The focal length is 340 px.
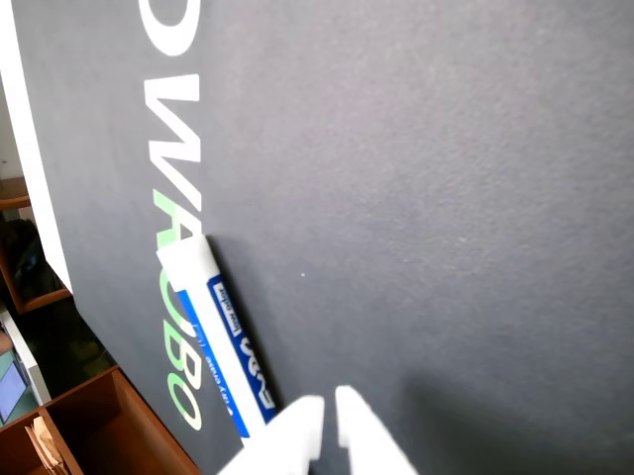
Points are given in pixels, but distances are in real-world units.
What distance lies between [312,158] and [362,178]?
1.7cm

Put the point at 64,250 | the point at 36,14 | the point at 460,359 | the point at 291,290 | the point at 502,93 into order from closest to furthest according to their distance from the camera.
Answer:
the point at 502,93
the point at 460,359
the point at 291,290
the point at 36,14
the point at 64,250

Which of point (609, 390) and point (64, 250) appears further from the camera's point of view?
point (64, 250)

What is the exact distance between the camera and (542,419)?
0.244 feet

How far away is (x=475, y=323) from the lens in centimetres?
7.8

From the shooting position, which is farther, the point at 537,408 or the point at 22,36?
the point at 22,36

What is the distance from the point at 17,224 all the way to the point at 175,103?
170.9 cm

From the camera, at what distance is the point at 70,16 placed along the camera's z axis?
0.547 ft

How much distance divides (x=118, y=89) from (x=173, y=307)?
0.110 m

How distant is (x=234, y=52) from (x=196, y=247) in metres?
0.069

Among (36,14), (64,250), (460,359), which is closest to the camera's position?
(460,359)

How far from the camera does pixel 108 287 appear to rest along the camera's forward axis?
0.836 ft

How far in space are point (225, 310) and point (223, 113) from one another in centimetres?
7.2

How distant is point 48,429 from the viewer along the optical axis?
1226mm

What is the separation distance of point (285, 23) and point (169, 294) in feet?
0.483

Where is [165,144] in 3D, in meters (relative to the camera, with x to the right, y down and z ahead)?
(-0.062, -0.040, 0.143)

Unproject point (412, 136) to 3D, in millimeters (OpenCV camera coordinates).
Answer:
(21, -23, 75)

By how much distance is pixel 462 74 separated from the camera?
0.065 m

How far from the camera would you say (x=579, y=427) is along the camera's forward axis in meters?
0.070

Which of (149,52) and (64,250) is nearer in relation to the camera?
(149,52)

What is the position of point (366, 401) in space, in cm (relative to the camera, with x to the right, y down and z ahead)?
(1.6, 5.1, 11.0)

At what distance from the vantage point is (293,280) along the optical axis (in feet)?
0.377

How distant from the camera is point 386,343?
0.097m
